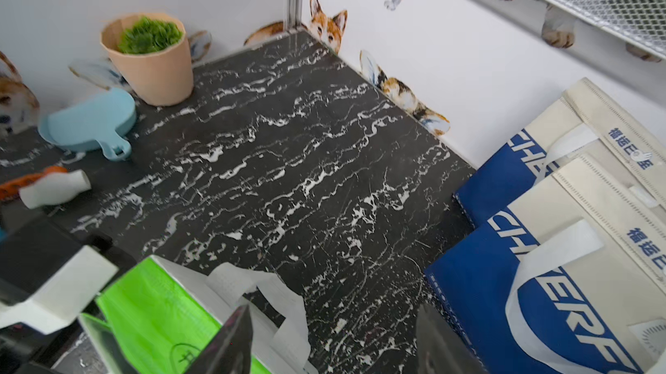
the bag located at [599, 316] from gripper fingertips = 30.2 centimeters
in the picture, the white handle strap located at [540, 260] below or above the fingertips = above
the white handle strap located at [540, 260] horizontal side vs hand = right
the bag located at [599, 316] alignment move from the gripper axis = right 24.3 centimeters, then down 14.4 centimeters
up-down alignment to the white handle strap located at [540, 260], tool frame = down 11.4 centimeters
